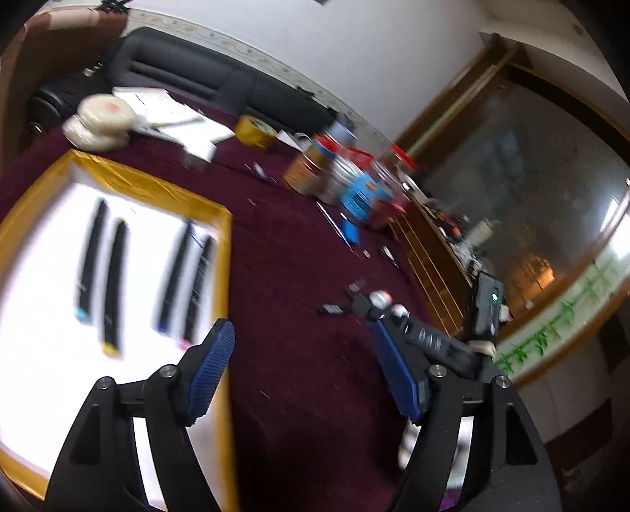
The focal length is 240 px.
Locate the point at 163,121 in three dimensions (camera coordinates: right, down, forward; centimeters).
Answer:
(-27.5, -27.3, 36.8)

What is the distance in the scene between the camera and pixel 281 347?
255mm

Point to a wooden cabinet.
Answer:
[433,260]

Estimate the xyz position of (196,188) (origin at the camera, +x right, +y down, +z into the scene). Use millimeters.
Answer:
(-159, -106, 329)

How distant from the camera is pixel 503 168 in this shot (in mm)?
998

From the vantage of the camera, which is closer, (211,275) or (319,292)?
(211,275)

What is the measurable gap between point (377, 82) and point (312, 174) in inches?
59.67

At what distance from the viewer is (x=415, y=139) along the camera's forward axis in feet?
4.843

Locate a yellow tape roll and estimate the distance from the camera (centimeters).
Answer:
(254,132), 52.1 centimeters

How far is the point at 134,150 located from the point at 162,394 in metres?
0.381

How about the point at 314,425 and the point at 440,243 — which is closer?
the point at 314,425

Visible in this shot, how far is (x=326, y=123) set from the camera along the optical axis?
143.0 cm

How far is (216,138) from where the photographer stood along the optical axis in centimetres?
45.8

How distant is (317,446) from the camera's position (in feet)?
0.638

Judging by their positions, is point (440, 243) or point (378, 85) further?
point (378, 85)

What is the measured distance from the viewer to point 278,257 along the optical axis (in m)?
0.350

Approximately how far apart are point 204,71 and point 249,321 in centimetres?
141.6

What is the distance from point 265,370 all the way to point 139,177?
25.2 centimetres

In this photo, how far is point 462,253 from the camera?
98.0 cm
